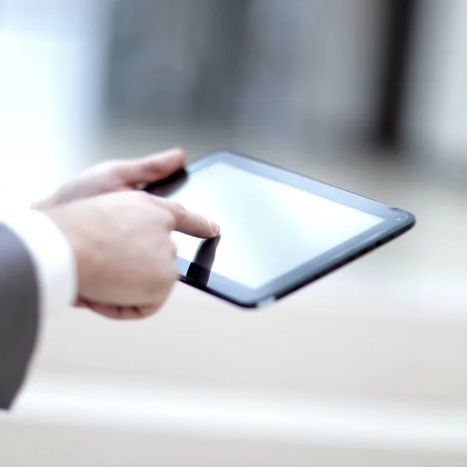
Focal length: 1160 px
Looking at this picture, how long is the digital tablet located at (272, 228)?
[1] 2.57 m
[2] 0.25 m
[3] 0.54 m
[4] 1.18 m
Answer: 2
